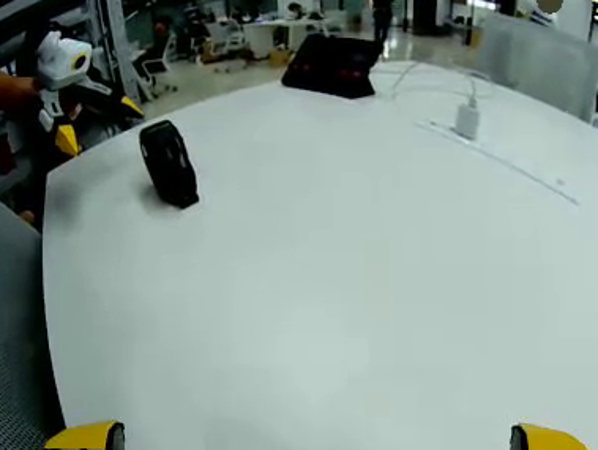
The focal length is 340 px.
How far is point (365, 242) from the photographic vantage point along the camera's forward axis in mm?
289

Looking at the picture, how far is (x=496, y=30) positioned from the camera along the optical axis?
2.858ft

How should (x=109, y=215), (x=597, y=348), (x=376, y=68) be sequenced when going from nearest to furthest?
(x=597, y=348)
(x=109, y=215)
(x=376, y=68)

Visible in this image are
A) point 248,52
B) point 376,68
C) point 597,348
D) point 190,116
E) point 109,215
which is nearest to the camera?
point 597,348

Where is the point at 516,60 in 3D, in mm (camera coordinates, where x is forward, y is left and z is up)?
(852, -708, 580)

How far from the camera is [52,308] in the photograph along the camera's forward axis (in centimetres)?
25.7

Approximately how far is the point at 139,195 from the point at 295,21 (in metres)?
4.235

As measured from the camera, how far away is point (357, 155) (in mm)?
417

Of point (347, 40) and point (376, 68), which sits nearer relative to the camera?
point (347, 40)

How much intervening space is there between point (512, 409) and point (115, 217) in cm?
43.3

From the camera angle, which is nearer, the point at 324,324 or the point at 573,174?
the point at 324,324

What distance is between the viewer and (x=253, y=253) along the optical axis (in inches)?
11.39

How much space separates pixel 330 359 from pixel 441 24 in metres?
6.073

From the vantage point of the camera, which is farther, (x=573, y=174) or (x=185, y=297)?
(x=573, y=174)

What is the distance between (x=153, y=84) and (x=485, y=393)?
4490 mm

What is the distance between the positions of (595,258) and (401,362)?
0.259m

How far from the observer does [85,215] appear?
0.380 m

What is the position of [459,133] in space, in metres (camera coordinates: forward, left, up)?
(0.472, -0.249, 0.151)

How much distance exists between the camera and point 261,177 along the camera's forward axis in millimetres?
389

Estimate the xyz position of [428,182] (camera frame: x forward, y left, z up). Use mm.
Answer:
(360, -146, 51)

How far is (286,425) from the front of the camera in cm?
17.1

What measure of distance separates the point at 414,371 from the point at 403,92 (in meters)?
0.603

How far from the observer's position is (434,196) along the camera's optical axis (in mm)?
339
